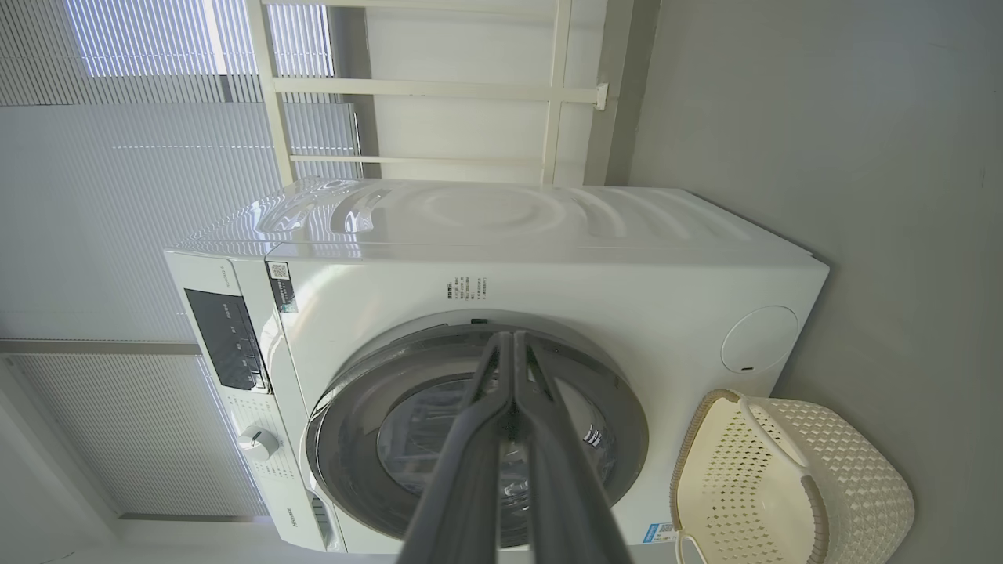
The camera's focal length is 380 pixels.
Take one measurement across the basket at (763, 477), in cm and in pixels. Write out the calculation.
Real size ≈ 27.5 cm
Opposite edges: (673, 477), (900, 477)
Size in pixels = 900 - 673 = 227 px
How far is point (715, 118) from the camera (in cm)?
72.4
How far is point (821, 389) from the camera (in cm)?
48.5
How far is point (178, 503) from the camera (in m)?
1.667
